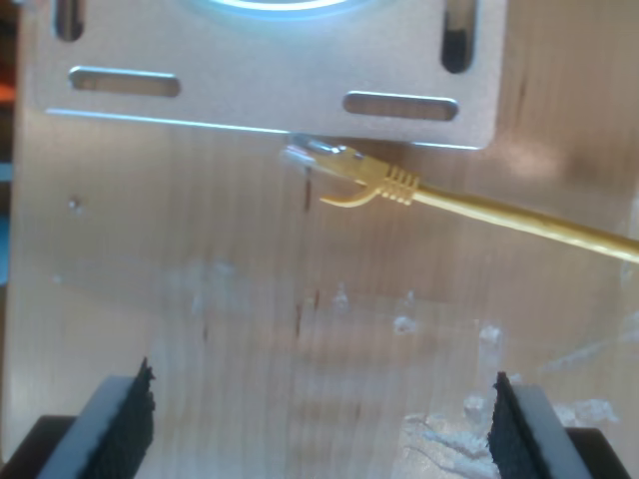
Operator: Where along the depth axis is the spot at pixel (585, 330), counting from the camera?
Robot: Approx. 0.173 meters.
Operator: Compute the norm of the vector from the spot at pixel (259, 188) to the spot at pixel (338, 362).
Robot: Approx. 0.056 meters.
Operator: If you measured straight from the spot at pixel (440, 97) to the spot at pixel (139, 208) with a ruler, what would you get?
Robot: Approx. 0.090 meters.
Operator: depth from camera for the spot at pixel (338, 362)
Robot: Approx. 0.177 meters.
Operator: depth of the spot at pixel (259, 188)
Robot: Approx. 0.173 meters.
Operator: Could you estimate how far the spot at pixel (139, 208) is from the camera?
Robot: Approx. 0.175 meters.
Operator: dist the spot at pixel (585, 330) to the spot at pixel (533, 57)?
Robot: Approx. 0.078 meters.
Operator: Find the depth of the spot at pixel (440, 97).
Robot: Approx. 0.163 meters.
